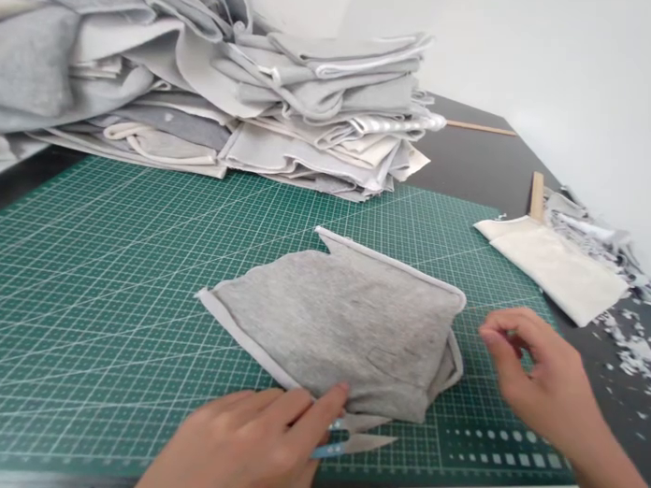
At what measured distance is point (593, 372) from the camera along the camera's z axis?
33.2 cm

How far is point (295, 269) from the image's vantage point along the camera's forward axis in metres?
0.31

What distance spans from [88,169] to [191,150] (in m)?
0.11

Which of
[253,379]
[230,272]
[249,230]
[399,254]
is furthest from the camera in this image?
[399,254]

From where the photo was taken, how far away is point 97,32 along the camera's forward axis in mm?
259

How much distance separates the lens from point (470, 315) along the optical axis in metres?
0.33

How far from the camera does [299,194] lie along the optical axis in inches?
15.53

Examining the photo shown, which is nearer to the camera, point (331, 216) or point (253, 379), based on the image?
point (253, 379)

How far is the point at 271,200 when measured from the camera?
373mm

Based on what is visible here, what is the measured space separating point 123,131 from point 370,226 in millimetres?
329

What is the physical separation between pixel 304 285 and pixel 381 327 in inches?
3.62

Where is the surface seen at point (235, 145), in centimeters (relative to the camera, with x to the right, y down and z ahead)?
(-11.3, -16.6, 35.9)

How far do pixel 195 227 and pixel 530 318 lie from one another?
1.123 feet

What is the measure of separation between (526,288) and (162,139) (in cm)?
53.4

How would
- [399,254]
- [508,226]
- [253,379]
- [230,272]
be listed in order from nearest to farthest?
[253,379], [230,272], [399,254], [508,226]

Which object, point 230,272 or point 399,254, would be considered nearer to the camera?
point 230,272

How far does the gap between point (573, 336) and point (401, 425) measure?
0.948 feet

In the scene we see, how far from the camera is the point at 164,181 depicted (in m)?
0.35

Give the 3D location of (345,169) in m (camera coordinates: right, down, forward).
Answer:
(0.026, -0.128, 0.358)

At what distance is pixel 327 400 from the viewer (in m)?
0.21

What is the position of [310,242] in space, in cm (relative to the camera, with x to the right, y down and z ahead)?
(-1.7, -0.4, 34.3)

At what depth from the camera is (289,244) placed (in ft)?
1.10

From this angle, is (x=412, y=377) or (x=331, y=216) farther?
(x=331, y=216)
